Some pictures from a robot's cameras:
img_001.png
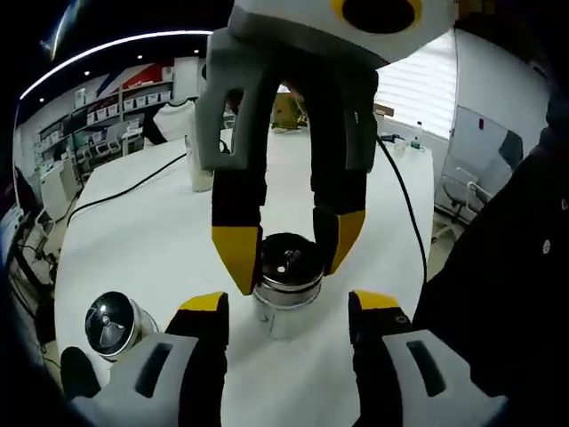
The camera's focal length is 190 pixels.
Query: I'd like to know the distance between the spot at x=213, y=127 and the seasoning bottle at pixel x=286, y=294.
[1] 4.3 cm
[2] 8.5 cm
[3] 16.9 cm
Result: [2]
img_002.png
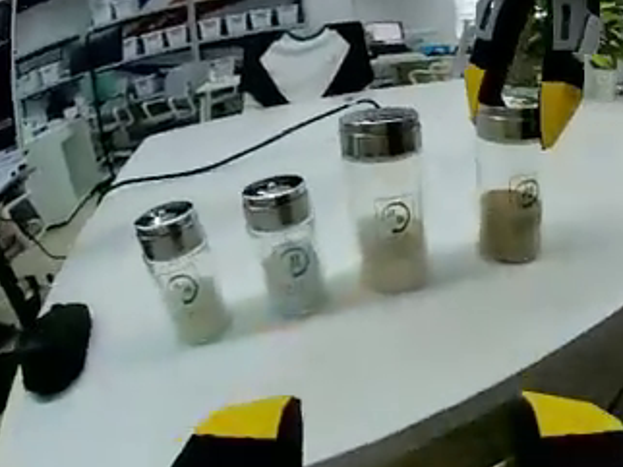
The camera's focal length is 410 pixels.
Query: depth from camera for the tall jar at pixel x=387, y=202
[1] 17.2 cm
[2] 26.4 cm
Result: [2]
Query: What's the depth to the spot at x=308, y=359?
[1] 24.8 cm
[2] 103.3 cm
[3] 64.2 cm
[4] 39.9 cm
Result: [1]
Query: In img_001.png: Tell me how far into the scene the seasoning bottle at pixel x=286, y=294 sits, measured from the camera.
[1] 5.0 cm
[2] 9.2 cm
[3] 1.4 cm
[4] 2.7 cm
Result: [2]
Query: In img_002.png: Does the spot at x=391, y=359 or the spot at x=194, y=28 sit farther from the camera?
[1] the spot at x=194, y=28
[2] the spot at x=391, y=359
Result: [1]
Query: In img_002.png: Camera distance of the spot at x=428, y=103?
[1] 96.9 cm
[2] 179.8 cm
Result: [1]
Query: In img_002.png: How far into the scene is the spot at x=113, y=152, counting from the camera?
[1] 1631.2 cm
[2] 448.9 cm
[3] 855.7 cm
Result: [2]
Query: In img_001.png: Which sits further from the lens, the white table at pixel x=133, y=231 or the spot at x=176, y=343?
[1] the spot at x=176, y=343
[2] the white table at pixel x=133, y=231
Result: [2]
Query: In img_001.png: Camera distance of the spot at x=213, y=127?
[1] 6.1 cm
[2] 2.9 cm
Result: [1]
